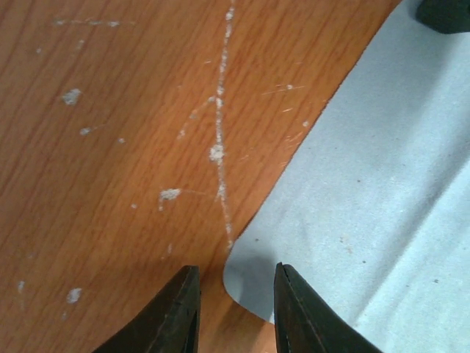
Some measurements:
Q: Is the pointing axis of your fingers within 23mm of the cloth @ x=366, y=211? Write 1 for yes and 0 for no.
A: 0
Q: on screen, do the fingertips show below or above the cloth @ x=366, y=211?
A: below
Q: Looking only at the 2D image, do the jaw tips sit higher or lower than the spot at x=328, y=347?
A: higher
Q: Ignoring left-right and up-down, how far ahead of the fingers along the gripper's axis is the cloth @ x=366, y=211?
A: 15mm
